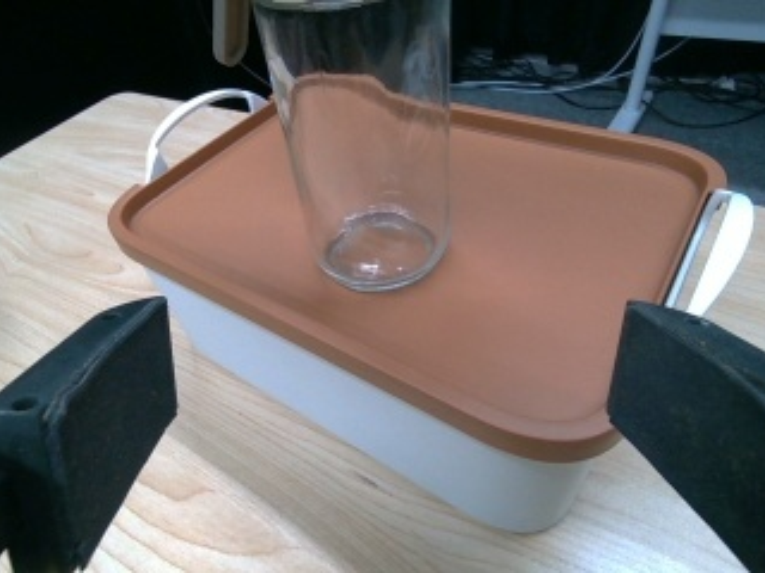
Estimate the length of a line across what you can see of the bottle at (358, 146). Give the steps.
Actual span ~ 5.6 cm
Edge pixels: (288, 146), (448, 146)
Apparent span = 448 - 288 = 160 px
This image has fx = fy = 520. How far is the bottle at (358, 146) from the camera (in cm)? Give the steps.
Depth = focal length * actual span / apparent span = 520 * 5.6 / 160 = 18.2 cm
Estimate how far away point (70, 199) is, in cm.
48.6
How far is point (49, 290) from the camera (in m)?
0.392
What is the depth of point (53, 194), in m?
0.499
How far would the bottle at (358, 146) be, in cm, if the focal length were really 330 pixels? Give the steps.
Depth = focal length * actual span / apparent span = 330 * 5.6 / 160 = 11.5 cm
